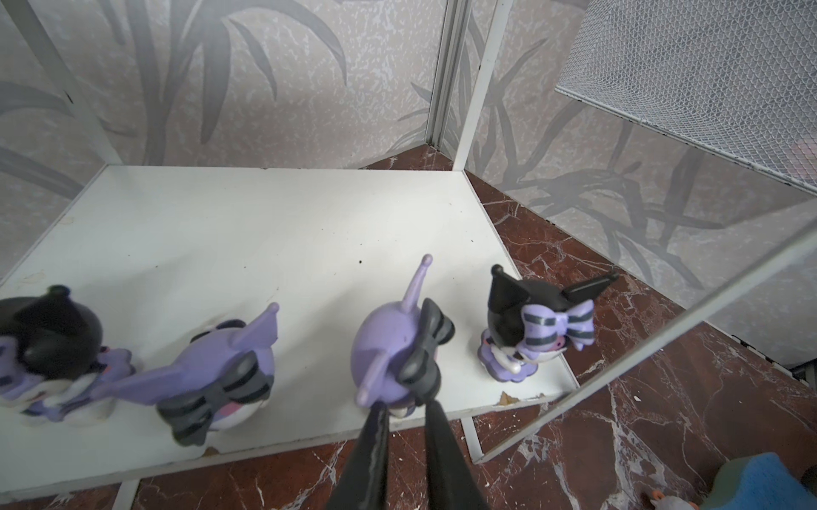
**Question:** After turning the image a quarter turn counterclockwise, would the purple-eared figurine at pixel 211,388 sit above or below the purple figurine at pixel 401,333?
**Answer:** Below

**Question:** Is the purple-eared figurine at pixel 211,388 neither left of the centre nor in the exact middle of the photo?
**Answer:** No

